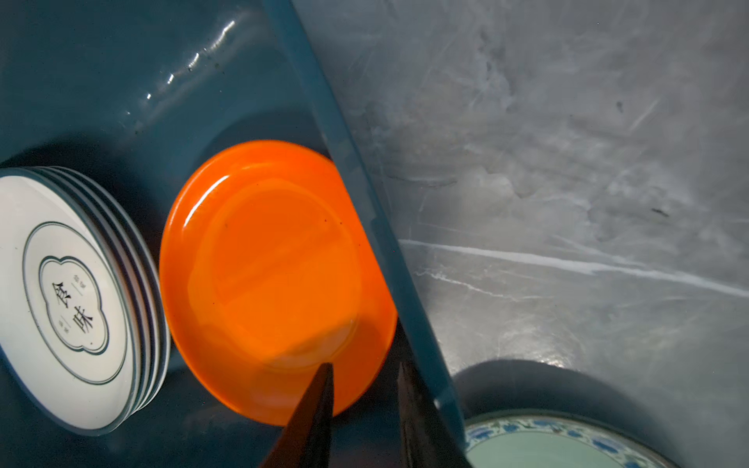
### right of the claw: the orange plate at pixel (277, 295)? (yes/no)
No.

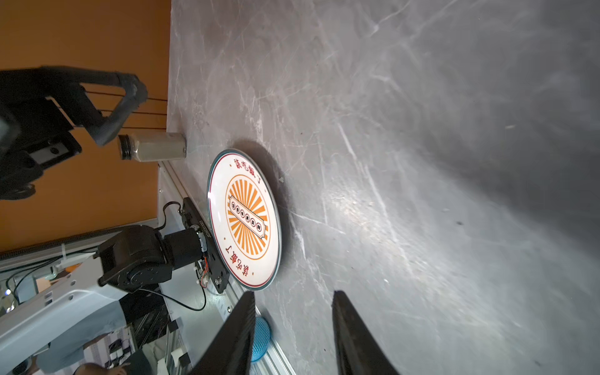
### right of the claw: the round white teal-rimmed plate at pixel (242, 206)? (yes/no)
No.

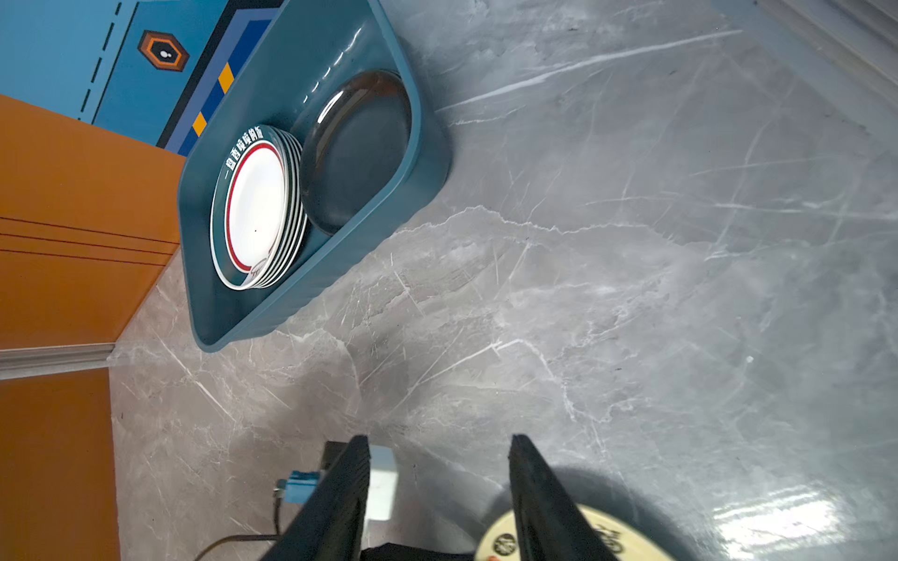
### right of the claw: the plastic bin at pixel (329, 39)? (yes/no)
No.

